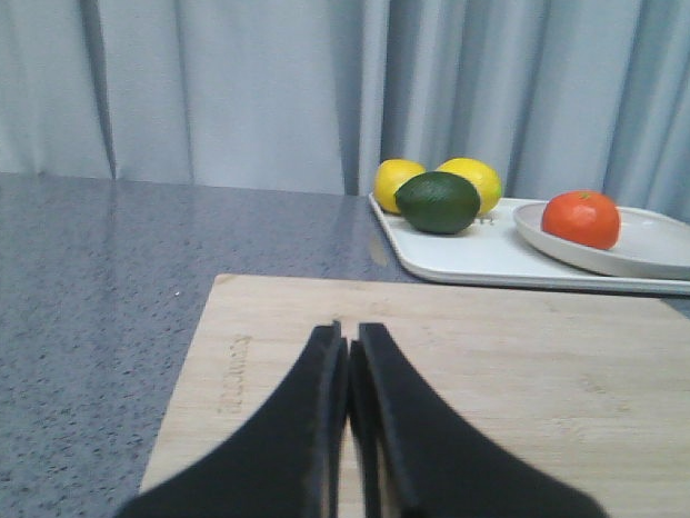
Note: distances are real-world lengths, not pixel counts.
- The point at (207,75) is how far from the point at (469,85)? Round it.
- Roughly 34 cm.
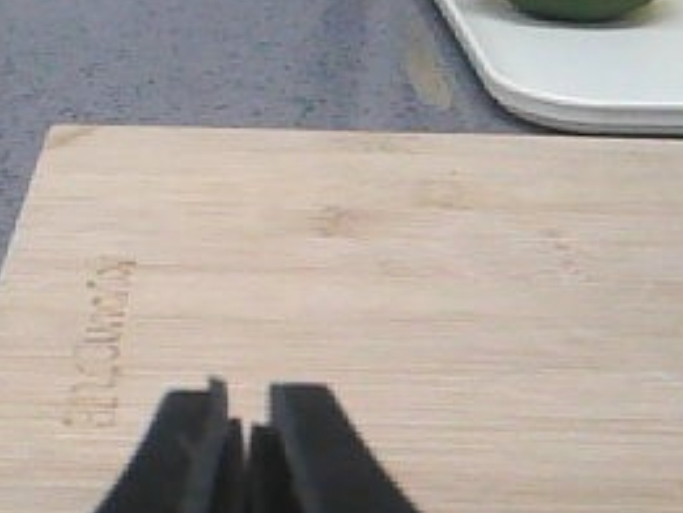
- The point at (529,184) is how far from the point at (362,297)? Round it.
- Roughly 8 cm.
